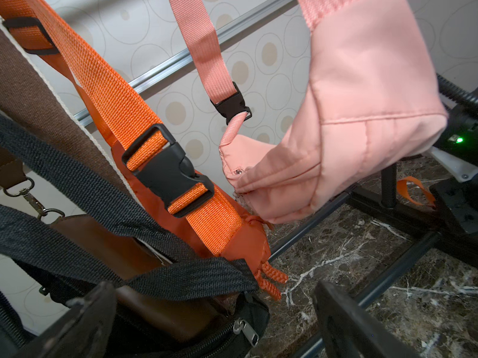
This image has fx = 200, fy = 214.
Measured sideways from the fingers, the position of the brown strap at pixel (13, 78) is 121 mm left.
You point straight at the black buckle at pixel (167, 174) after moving 34 mm left and 26 mm up.
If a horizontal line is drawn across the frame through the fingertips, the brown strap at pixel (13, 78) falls above it.
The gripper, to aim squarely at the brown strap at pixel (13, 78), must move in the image up.
